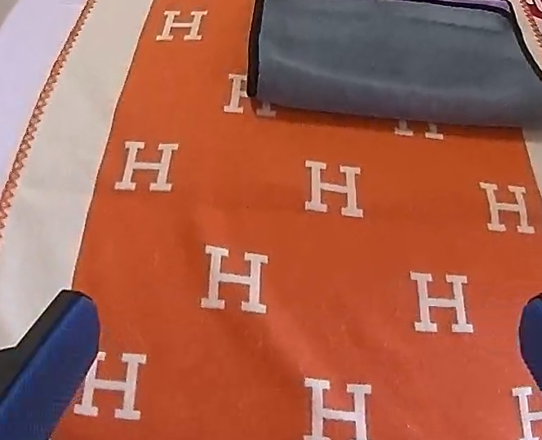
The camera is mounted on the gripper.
[INFO] point (0, 173) depth estimate: 15 in.
[INFO] depth of point (425, 267): 14 in.
[INFO] point (514, 298) to point (406, 397) dist: 5 in.
[INFO] d_depth(point (109, 209), point (406, 397)): 2 in.
[INFO] point (277, 250) depth estimate: 14 in.
[INFO] point (440, 363) range from camera: 13 in.
[INFO] point (514, 298) depth value: 14 in.
[INFO] point (277, 250) to point (0, 173) dist: 10 in.
